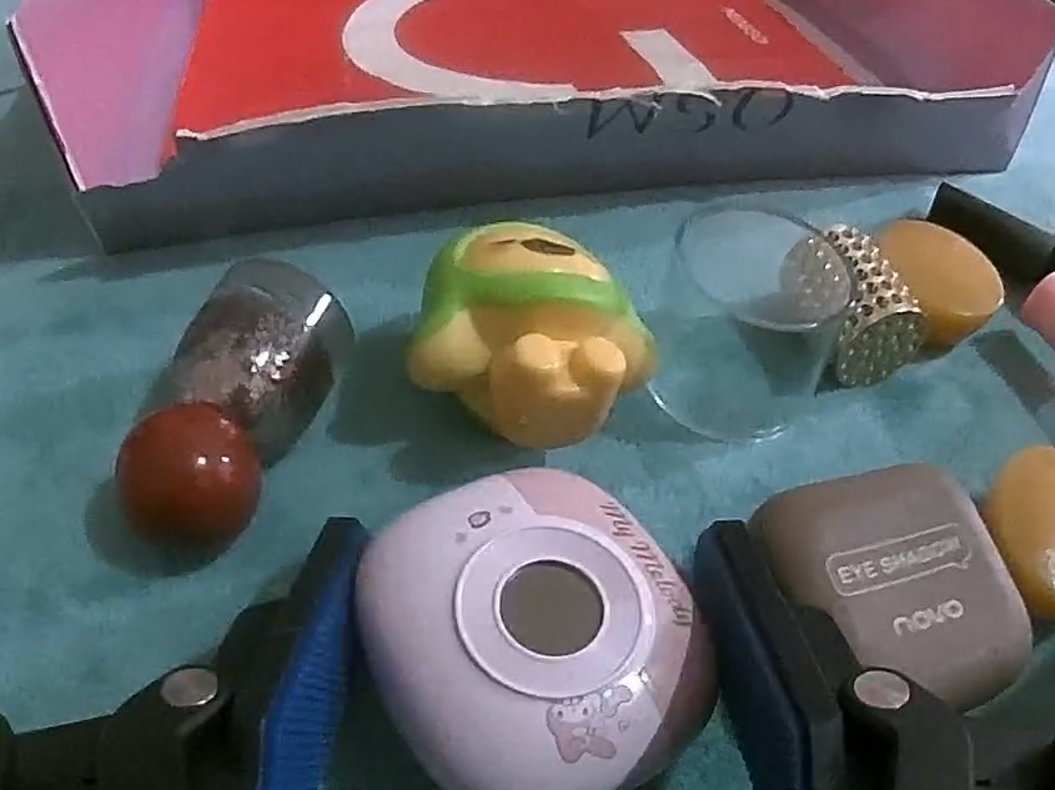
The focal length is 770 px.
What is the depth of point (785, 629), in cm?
8.4
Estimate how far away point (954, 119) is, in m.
0.217
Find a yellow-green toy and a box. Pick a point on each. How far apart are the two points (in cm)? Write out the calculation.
Yellow-green toy: at (526, 326), depth ≈ 13.4 cm
Box: at (290, 33), depth ≈ 28.1 cm
Gap across the image ≈ 15.5 cm
Depth gap = 28.1 − 13.4 = 14.7 cm
Total distance = √(gap across the image² + depth gap²) = √(15.5² + 14.7²) = 21.4 cm
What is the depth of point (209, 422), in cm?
12.3
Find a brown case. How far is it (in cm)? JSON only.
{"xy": [894, 551], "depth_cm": 11.8}
